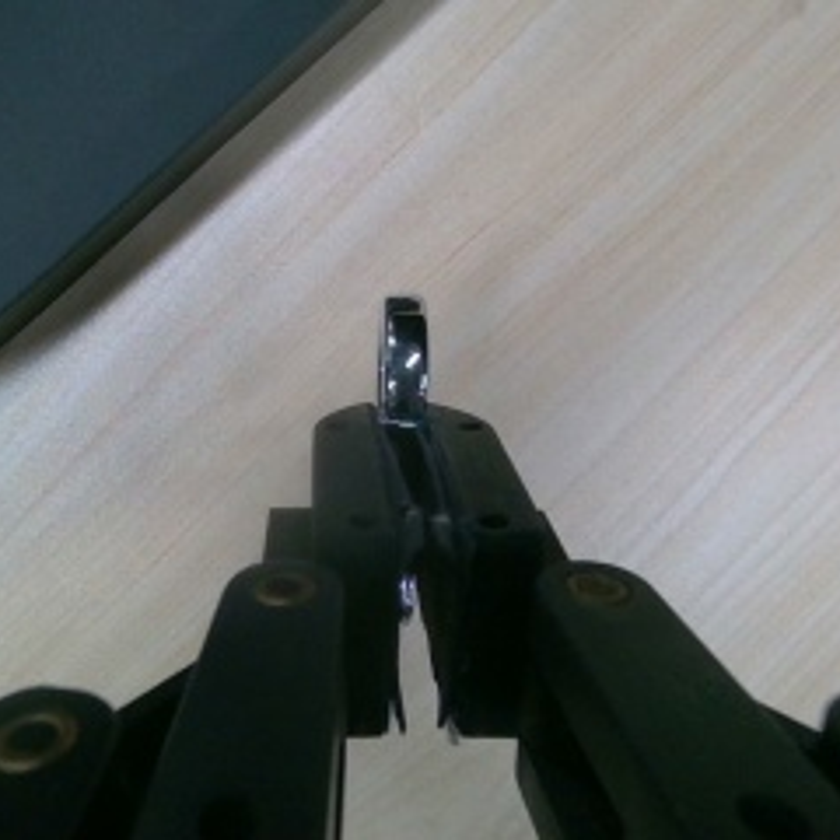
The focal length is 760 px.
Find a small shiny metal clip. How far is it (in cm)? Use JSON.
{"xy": [404, 358], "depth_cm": 11.4}
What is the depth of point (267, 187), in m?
0.16
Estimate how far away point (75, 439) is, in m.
0.16
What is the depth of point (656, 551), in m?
0.19
